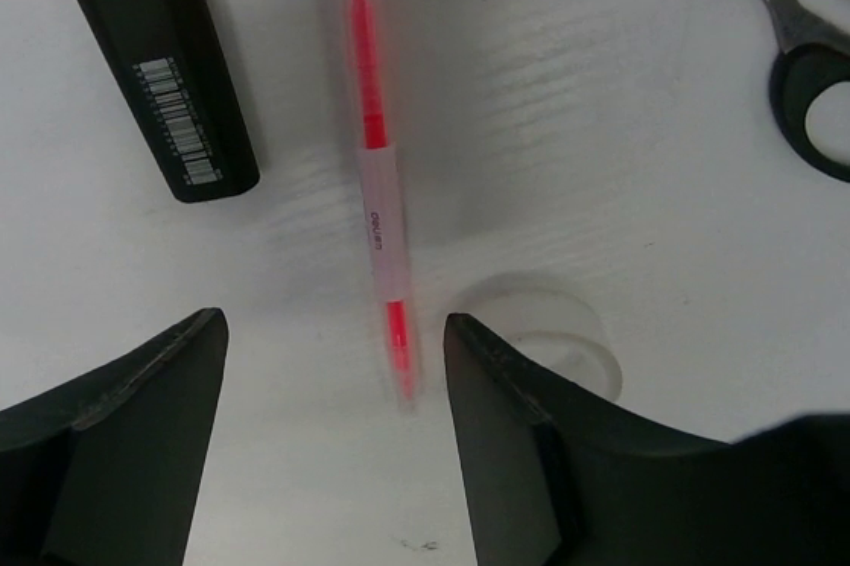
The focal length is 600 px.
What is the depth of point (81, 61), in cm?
14.4
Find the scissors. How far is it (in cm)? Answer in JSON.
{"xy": [789, 19], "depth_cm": 12.9}
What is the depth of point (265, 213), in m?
0.166
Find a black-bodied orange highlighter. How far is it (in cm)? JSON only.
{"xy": [154, 55], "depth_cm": 12.9}
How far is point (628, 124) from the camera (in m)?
0.146
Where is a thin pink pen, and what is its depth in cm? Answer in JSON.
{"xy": [377, 183], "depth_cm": 15.9}
